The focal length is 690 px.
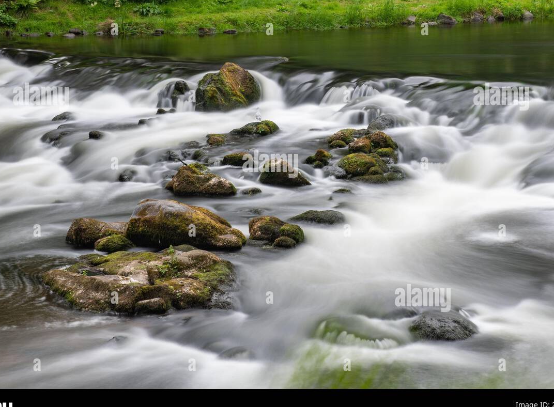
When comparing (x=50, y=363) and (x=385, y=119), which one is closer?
(x=50, y=363)

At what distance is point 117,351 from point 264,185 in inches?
185

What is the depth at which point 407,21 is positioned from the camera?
24858mm

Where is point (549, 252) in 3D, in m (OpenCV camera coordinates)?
(2.85, 0.51, 7.23)

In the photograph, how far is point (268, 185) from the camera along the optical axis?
963 centimetres

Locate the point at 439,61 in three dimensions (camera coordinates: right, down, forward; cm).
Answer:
(383, -335, 1617)

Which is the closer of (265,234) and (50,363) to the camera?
(50,363)

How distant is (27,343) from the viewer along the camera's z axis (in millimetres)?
5257

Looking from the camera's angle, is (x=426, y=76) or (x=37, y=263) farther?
(x=426, y=76)

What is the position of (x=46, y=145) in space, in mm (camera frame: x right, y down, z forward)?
(-4075, -1018, 12073)

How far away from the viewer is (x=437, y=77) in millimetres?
14049

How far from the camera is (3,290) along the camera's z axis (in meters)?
6.31

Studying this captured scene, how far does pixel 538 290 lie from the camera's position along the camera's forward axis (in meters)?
6.34

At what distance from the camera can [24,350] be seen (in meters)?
5.16

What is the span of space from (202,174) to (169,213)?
219cm

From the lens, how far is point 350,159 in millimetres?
9999

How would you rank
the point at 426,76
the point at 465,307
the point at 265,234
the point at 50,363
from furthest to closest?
1. the point at 426,76
2. the point at 265,234
3. the point at 465,307
4. the point at 50,363

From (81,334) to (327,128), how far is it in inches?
311

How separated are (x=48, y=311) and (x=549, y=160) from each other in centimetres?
741

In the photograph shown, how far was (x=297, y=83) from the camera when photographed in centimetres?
1514

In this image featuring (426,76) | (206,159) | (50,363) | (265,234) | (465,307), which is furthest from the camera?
(426,76)

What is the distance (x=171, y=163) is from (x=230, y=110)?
138 inches

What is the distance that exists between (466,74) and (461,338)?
984 cm
